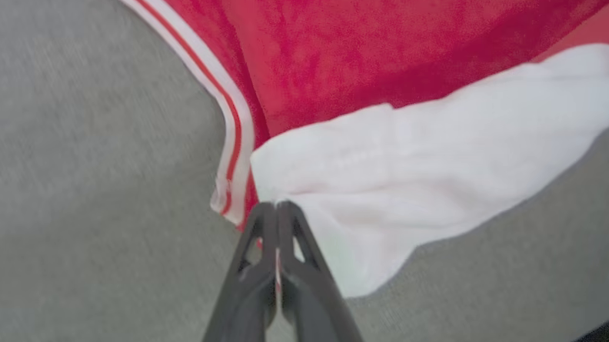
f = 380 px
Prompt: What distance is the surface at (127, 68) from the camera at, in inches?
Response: 8 in

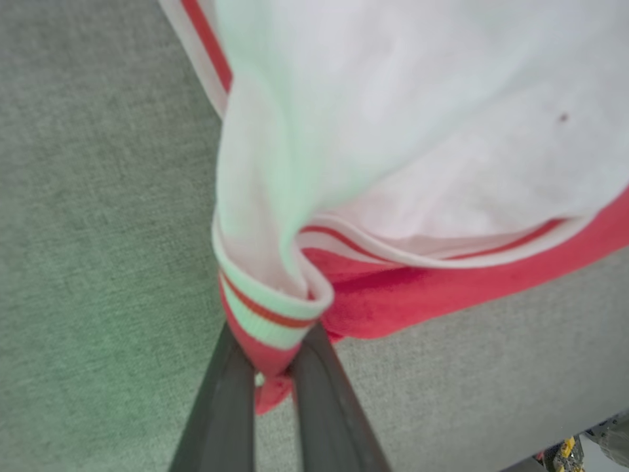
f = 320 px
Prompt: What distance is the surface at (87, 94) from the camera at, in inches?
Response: 3 in

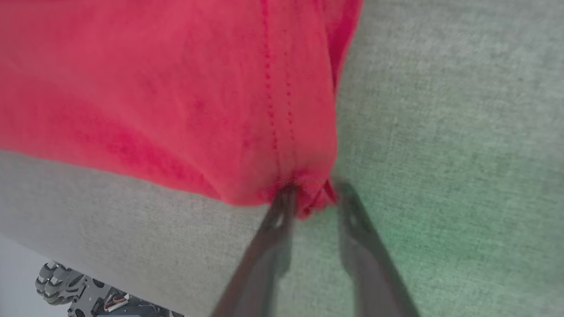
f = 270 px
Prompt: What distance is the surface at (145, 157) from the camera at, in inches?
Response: 5 in

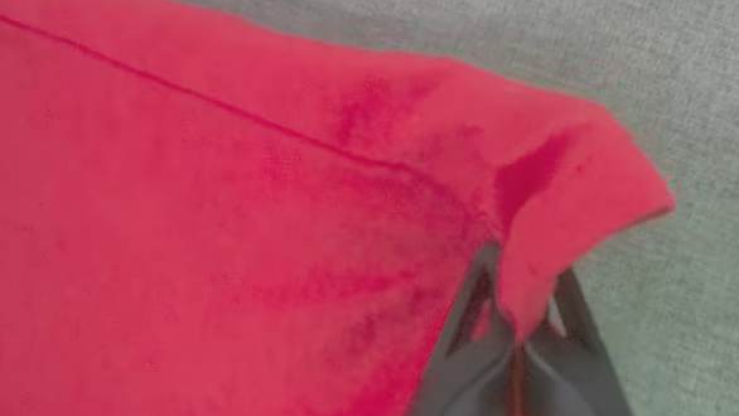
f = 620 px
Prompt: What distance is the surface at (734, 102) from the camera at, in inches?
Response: 5 in

